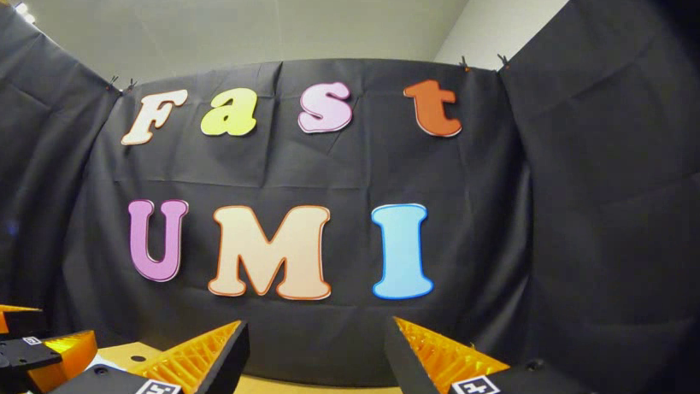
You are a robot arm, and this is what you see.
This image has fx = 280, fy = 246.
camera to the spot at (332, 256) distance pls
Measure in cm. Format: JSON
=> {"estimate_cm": 76.9}
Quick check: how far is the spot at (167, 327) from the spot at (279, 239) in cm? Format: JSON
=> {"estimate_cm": 53.0}
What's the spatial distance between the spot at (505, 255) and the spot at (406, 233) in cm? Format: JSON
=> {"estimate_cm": 36.4}
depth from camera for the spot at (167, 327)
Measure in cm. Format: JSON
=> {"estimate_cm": 65.6}
